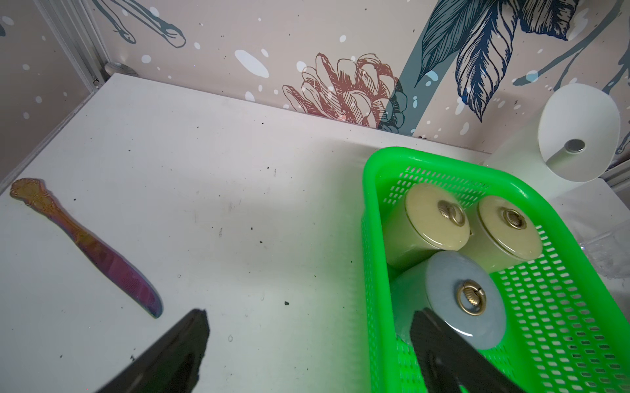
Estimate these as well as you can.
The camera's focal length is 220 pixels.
lens-to-surface at (535, 362) distance (millimetres) = 249
Euclidean distance the surface at (565, 313) to the surface at (160, 157) (millimetres) = 521
sensor-to-surface at (206, 92) distance (millimetres) = 440
distance the surface at (432, 260) to the surface at (537, 112) (millimetres) = 312
